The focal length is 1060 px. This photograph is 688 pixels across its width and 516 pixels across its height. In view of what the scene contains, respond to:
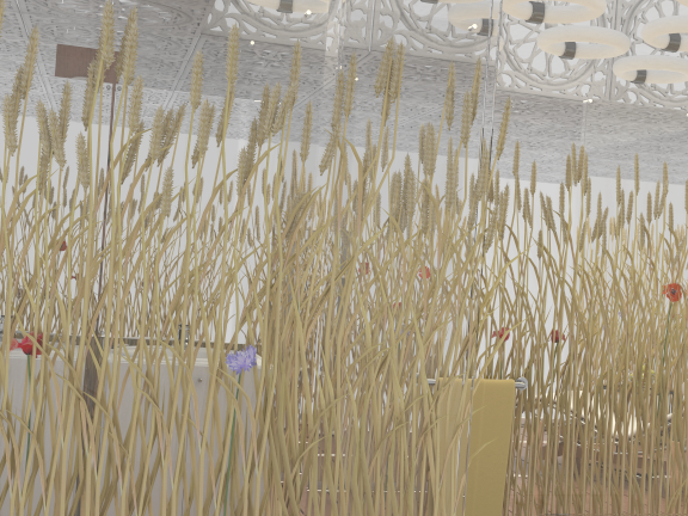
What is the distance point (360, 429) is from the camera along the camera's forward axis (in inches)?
92.1

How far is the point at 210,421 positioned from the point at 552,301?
6.03 feet

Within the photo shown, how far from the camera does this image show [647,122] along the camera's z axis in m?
3.85

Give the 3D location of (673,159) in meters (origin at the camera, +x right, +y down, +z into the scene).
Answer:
(1.23, -0.37, 3.88)

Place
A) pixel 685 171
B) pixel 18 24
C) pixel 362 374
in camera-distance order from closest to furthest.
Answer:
pixel 18 24 < pixel 362 374 < pixel 685 171

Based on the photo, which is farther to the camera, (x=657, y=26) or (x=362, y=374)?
(x=657, y=26)

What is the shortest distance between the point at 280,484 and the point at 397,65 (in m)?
0.95

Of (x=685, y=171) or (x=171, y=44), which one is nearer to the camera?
(x=171, y=44)

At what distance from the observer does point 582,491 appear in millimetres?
3812

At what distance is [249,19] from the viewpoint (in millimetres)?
2277

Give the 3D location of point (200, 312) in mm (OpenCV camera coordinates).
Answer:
(-299, 115, 2260)

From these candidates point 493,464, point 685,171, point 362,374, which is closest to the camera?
point 362,374

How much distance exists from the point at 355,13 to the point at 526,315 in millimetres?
1725

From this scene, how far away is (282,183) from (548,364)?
1.80 meters

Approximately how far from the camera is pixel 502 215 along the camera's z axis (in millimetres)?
2468

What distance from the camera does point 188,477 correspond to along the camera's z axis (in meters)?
2.26

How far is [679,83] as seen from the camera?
153 inches

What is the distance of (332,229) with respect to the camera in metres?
2.32

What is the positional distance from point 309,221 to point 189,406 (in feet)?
1.53

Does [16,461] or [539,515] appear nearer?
[16,461]

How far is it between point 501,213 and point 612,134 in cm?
153

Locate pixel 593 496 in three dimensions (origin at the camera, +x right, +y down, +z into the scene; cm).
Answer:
(92, 88, 382)

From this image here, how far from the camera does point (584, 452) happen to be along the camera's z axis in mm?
3812
